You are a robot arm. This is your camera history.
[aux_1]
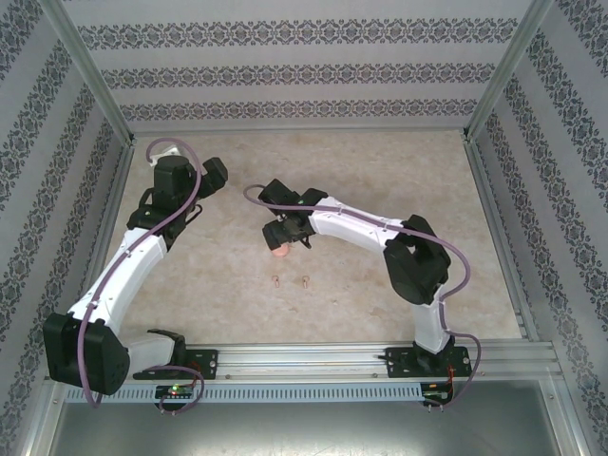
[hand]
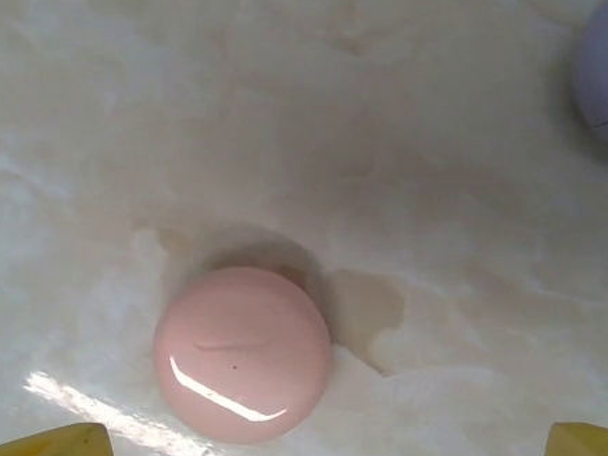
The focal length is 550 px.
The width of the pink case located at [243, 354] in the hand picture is 1.9 inches.
